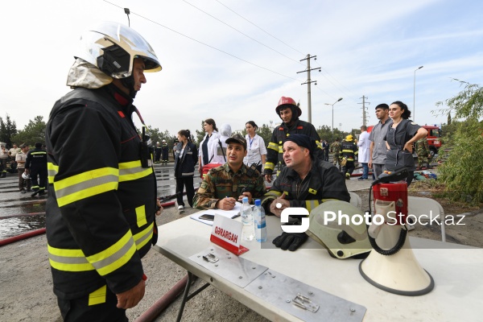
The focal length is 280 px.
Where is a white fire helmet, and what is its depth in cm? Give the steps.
Position in the image: (116, 49)
Edges: (80, 40), (158, 61)
Size in the image = sqrt((158 - 80)^2 + (61 - 40)^2) = 81 px
Physical size: about 31.2 cm
Distance = focal length * physical size / size in the image = 280 * 31.2 / 81 = 107.9 cm
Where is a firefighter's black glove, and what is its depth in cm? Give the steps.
Position in the image: (290, 241)
Edges: (273, 243), (307, 237)
Size in the image = sqrt((307 - 273)^2 + (243 - 237)^2) = 35 px
Physical size: about 16.7 cm
Distance = focal length * physical size / size in the image = 280 * 16.7 / 35 = 133.6 cm
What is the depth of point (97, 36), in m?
1.090
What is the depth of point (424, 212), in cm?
182.4
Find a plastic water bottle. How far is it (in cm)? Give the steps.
Position in the image: (259, 221)
Edges: (258, 199), (261, 241)
Size in the image = sqrt((261 - 258)^2 + (241 - 199)^2) = 42 px
Physical size: about 21.9 cm
Distance = focal length * physical size / size in the image = 280 * 21.9 / 42 = 146.0 cm
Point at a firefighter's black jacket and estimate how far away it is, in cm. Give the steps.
Position in the image: (97, 194)
Edges: (94, 89), (99, 287)
Size in the image = sqrt((99 - 94)^2 + (287 - 89)^2) = 198 px
Physical size: about 66.0 cm
Distance = focal length * physical size / size in the image = 280 * 66.0 / 198 = 93.3 cm
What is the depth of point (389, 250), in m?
0.979
